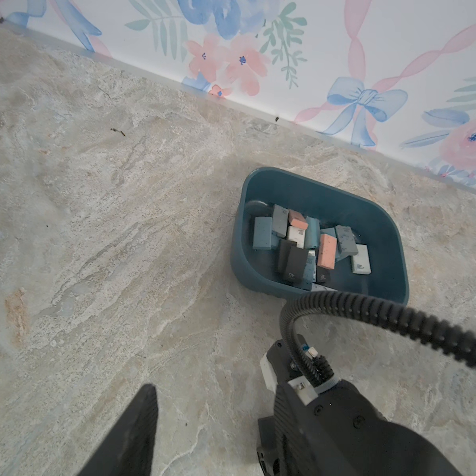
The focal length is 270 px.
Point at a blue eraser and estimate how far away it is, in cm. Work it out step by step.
Position in the image: (261, 235)
Endpoints: (261, 249), (262, 216)
Apparent size = sqrt((262 - 261)^2 + (249 - 216)^2) = 33 px
Physical size ≈ 4.6 cm
Depth = focal length * physical size / apparent size = 270 * 4.6 / 33 = 37.6 cm
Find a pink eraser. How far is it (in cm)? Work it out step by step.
Position in the image: (327, 245)
Endpoints: (325, 268), (329, 234)
Apparent size = sqrt((329 - 325)^2 + (268 - 234)^2) = 34 px
Physical size ≈ 4.6 cm
Depth = focal length * physical size / apparent size = 270 * 4.6 / 34 = 36.5 cm
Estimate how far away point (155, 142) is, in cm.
41.5
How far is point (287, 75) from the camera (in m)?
0.477
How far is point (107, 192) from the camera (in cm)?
36.1
